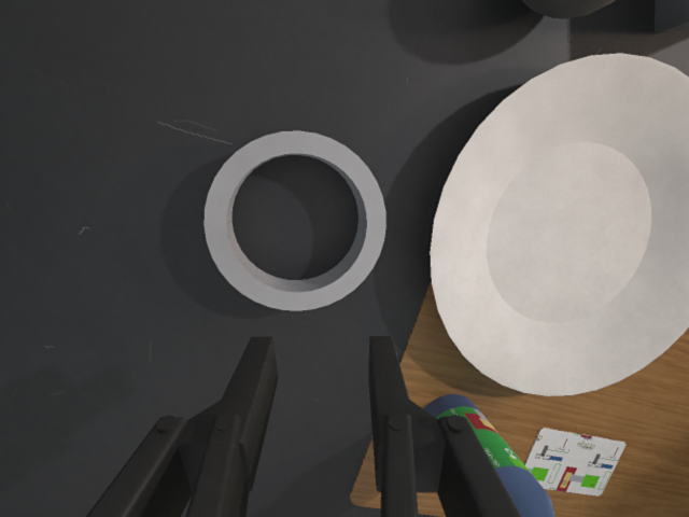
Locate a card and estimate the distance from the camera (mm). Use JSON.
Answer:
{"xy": [573, 461], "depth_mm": 305}

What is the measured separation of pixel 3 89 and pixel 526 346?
33.9 centimetres

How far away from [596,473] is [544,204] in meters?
0.24

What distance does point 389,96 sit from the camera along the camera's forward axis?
0.22 meters

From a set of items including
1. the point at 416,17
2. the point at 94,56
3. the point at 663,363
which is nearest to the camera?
the point at 94,56

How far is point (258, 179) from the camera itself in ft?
0.71

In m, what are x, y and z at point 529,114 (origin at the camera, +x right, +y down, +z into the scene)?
(0.107, -0.083, 0.215)

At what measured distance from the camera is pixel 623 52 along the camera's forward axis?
23.4cm

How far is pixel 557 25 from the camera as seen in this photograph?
224 mm

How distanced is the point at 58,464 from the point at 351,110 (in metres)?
0.29

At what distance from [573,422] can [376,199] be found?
0.817 ft

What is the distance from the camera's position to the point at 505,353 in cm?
25.2

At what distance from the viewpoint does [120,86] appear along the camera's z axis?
0.637 feet

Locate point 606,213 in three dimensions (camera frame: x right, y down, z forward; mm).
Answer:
(178, -30, 253)

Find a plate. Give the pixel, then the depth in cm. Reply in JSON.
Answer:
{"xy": [570, 227], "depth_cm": 25.0}

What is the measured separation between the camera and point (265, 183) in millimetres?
217

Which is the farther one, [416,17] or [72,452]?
[72,452]

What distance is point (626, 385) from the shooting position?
29.6 cm

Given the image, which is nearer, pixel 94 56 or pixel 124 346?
pixel 94 56
